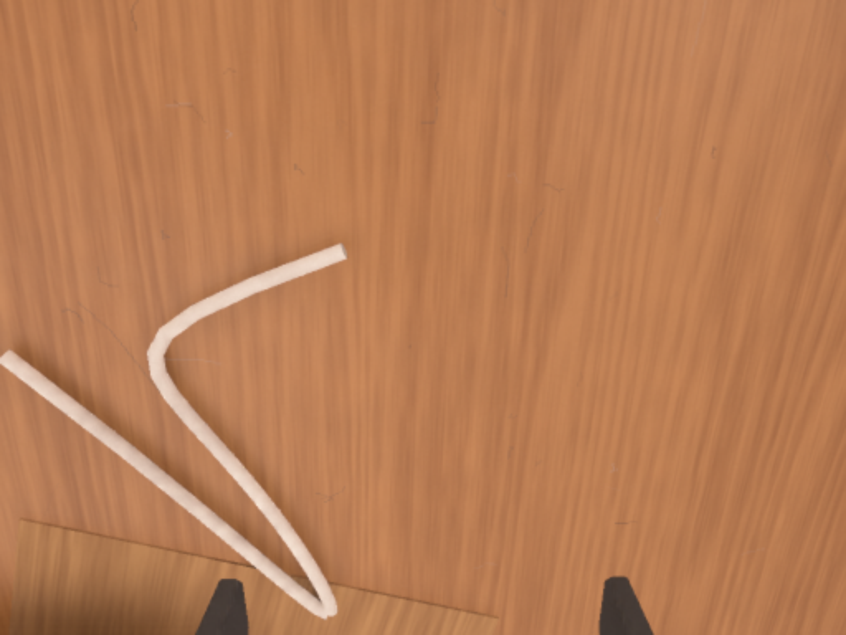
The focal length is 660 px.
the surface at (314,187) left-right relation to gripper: Left.
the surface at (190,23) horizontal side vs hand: Left.
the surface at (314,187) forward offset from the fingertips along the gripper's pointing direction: 151 mm.
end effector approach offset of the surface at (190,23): 150 mm.
